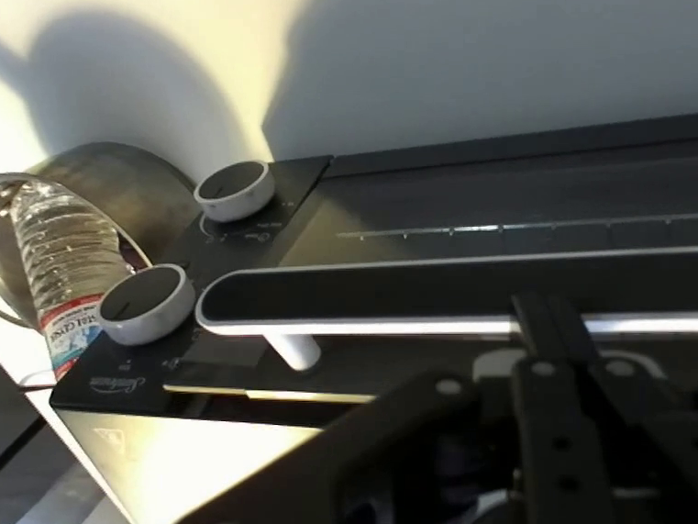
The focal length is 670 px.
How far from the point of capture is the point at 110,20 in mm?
441

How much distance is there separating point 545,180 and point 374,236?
88 mm

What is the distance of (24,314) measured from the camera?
510 millimetres

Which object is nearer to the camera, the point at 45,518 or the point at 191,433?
the point at 191,433

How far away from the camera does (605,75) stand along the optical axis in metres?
0.33

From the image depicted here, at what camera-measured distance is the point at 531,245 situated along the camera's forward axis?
0.29 m

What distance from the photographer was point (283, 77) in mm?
410

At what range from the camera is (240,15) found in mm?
398

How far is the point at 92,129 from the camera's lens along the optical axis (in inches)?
19.85

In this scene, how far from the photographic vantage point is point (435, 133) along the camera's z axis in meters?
0.39

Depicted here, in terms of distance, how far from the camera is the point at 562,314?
0.490 ft

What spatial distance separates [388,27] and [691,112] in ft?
0.54

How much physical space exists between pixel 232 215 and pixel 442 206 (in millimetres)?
115

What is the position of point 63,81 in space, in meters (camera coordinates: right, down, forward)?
(-0.194, -0.124, 0.488)

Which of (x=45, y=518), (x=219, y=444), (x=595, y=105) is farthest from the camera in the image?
(x=45, y=518)

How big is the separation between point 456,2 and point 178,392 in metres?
0.23

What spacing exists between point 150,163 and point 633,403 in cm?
41.9

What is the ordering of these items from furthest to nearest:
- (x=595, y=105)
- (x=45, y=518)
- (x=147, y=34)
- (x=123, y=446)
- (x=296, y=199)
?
(x=45, y=518)
(x=147, y=34)
(x=296, y=199)
(x=595, y=105)
(x=123, y=446)

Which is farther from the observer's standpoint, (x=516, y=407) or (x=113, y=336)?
(x=113, y=336)

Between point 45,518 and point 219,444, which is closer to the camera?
point 219,444

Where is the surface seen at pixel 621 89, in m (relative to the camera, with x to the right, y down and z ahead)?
(0.138, -0.087, 0.328)

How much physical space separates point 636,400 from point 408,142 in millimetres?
302

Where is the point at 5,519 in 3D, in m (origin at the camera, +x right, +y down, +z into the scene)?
(-0.667, 0.505, 1.398)
